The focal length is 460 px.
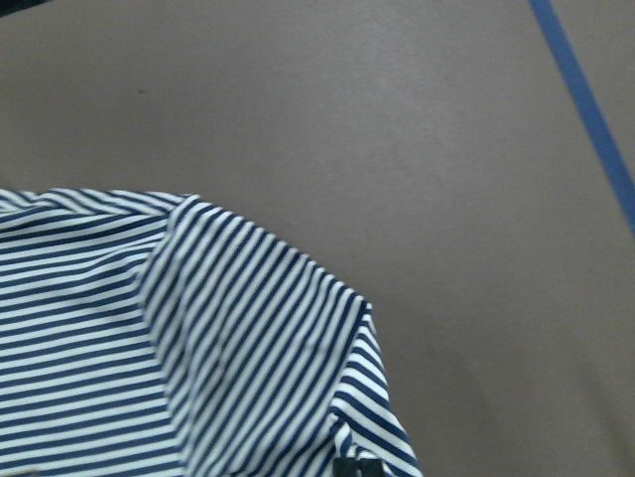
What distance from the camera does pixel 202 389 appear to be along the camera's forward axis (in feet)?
0.659

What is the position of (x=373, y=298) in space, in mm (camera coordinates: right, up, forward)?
(25, -28, 212)

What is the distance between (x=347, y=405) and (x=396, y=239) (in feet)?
0.270

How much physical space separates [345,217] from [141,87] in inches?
5.34

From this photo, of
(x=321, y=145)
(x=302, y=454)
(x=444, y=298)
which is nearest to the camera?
(x=302, y=454)

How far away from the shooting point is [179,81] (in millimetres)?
251

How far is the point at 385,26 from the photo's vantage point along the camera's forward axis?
0.799ft

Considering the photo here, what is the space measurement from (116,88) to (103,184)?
0.056 meters

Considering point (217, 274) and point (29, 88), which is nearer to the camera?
point (217, 274)

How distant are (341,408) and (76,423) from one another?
0.416 ft

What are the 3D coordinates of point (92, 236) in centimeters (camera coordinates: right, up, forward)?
(-11.2, 0.1, 22.8)

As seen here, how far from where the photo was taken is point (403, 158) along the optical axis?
0.741 feet

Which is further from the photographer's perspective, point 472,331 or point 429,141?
point 429,141

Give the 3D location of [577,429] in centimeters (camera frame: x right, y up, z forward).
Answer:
(10.8, -8.0, 19.0)

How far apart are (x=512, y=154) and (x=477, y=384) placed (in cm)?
10.8

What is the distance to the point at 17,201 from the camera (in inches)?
9.36

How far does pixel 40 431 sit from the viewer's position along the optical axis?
209 millimetres

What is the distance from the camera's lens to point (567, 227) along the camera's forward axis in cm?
20.9

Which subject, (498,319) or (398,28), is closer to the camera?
(498,319)

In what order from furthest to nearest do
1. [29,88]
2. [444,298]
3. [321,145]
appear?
[29,88] → [321,145] → [444,298]

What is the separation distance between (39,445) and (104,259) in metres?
0.088

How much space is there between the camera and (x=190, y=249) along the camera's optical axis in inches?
8.38

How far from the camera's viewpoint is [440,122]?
0.228m
